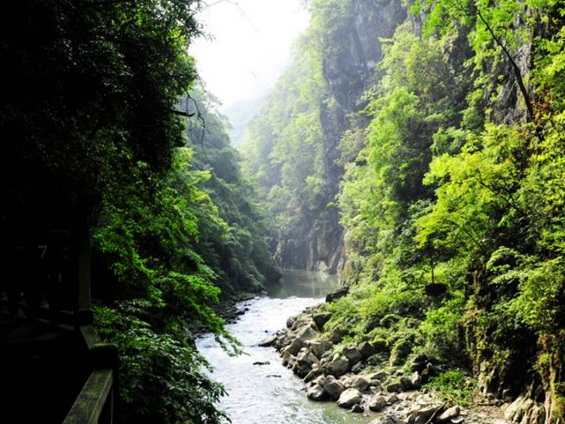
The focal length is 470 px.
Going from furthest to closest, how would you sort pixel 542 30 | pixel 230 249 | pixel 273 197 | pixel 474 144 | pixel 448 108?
pixel 273 197
pixel 230 249
pixel 448 108
pixel 474 144
pixel 542 30

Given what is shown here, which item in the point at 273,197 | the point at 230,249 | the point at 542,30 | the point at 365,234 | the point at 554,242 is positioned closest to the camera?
the point at 554,242

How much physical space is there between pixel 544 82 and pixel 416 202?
932 cm

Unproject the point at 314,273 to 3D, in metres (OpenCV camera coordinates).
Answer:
(3.73, 6.99, 53.77)

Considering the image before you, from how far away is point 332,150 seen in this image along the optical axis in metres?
53.0

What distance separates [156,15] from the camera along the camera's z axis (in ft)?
27.1

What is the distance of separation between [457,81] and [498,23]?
958cm

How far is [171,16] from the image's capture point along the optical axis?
8157 mm

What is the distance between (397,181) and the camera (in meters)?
20.5

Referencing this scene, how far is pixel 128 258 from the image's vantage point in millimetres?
8891

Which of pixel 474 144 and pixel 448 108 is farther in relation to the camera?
pixel 448 108

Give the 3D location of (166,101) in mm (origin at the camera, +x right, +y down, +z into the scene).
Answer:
(-2036, -1948, 8339)

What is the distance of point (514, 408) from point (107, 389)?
10220 mm

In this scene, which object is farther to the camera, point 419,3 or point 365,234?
point 365,234

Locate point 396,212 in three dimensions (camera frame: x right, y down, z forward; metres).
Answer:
(4.97, 0.03, 20.00)

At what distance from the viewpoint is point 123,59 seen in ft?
21.7

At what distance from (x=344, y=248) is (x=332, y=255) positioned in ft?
22.3

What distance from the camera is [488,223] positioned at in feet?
39.3

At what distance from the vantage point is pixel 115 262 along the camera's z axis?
896 cm

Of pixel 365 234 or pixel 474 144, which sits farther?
pixel 365 234

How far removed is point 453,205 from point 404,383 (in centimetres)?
523

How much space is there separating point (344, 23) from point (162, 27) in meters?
45.7

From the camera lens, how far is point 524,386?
34.9ft
